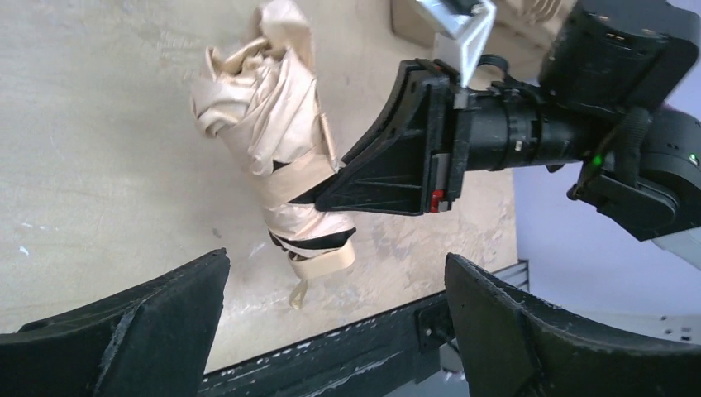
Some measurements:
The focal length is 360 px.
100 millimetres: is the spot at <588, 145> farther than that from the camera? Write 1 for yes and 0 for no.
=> 1
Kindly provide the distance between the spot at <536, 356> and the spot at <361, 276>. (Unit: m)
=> Straight line: 0.428 metres.
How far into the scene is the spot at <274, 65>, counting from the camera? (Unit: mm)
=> I'd say 201 millimetres.
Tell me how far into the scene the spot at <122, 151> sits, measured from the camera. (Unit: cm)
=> Somewhere near 31.6 centimetres.
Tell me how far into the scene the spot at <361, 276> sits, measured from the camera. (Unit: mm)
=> 496 millimetres or so.
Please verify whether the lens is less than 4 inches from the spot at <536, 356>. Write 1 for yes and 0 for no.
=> 1
